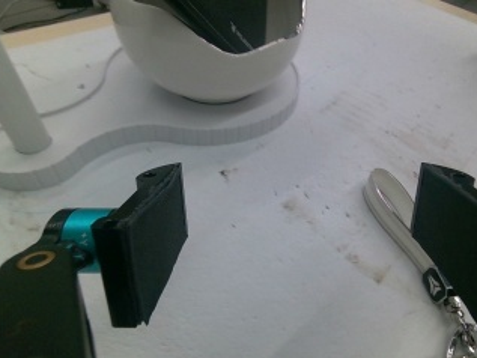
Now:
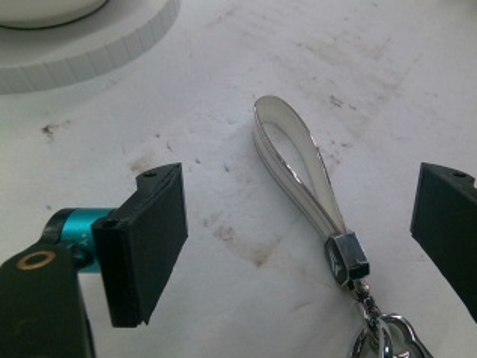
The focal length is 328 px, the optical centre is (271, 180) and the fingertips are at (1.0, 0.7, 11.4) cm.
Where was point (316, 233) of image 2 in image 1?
[415, 267]
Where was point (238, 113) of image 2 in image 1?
[350, 177]
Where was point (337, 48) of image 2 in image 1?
[414, 137]
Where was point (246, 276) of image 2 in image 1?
[370, 288]
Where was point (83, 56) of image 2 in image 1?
[248, 126]
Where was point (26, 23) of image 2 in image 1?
[210, 100]
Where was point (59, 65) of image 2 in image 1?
[232, 130]
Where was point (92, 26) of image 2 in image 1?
[250, 105]
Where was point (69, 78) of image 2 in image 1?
[234, 139]
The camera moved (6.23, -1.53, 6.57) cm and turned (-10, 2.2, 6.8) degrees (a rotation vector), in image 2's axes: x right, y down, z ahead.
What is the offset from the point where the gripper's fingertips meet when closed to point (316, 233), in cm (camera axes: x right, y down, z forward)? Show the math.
Match in image 1: (415, 267)
Lens distortion: small
Corrected for the turn = (415, 267) rotated by (10, -2.2, -6.8) degrees = (402, 191)
Disparity in x = 402 − 316 = 86 px
Pixels from centre = 402 − 271 = 131 px
Depth = (focal length × move right − pixels from centre × move ahead) ÷ disparity = (328 × 6.23 − 131 × 6.57) ÷ 86 = (2043.44 − 860.67) ÷ 86 = 1182.77 ÷ 86 = 13.8 cm
Right of the camera = (x − centre x) × depth ÷ focal length = (316 − 271) × 13.8 ÷ 328 = 1.9 cm
Down from the camera = (y − centre y) × depth ÷ focal length = (233 − 180) × 13.8 ÷ 328 = 2.2 cm
Offset = (right, down, depth) − fingertips = (1.9, 2.2, 13.8) − (1.0, 0.7, 11.4) = (0.9, 1.5, 2.4) cm
Between the fingers? no
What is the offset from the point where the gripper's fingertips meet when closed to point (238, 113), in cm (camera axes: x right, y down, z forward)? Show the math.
Match in image 1: (350, 177)
Lens distortion: small
Corrected for the turn = (350, 177) rotated by (10, -2.2, -6.8) degrees = (334, 111)
Disparity in x = 334 − 238 = 96 px
Pixels from centre = 334 − 271 = 63 px
Depth = (focal length × move right − pixels from centre × move ahead) ÷ disparity = (328 × 6.23 − 63 × 6.57) ÷ 96 = (2043.44 − 413.91) ÷ 96 = 1629.53 ÷ 96 = 17.0 cm
Right of the camera = (x − centre x) × depth ÷ focal length = (238 − 271) × 17.0 ÷ 328 = -1.7 cm
Down from the camera = (y − centre y) × depth ÷ focal length = (113 − 180) × 17.0 ÷ 328 = -3.5 cm
Offset = (right, down, depth) − fingertips = (-1.7, -3.5, 17.0) − (1.0, 0.7, 11.4) = (-2.7, -4.2, 5.6) cm
Between the fingers? no
